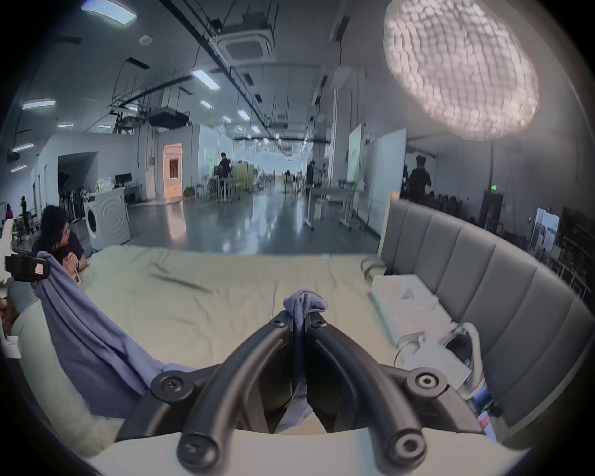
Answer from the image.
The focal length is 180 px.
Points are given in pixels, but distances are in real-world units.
### Length of the straight line joining pixel column 446, row 301 and pixel column 331, row 169?
roughly 566.7 centimeters

### Which is farther out, pixel column 232, row 150 or the white box located at column 409, row 306?
pixel column 232, row 150

### what is distance of pixel column 157, row 226 to the camera
roughly 286.4 centimeters

